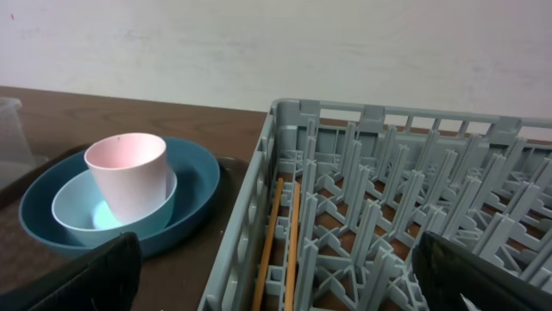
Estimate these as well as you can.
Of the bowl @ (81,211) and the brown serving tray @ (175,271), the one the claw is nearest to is the brown serving tray.
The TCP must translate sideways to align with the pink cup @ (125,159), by 6.6 inches left.
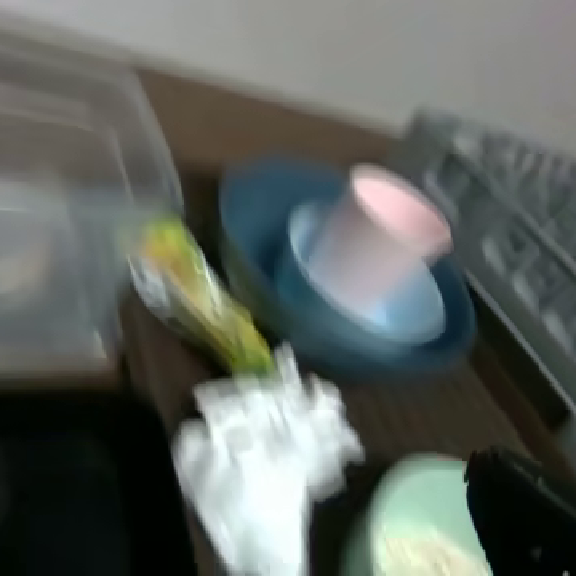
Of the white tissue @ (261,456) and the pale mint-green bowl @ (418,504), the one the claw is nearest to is the white tissue.
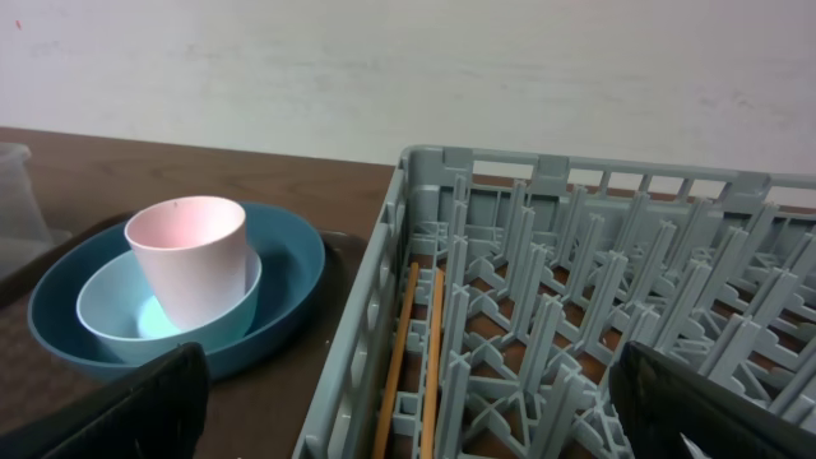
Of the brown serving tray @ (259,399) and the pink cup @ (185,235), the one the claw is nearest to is the brown serving tray.
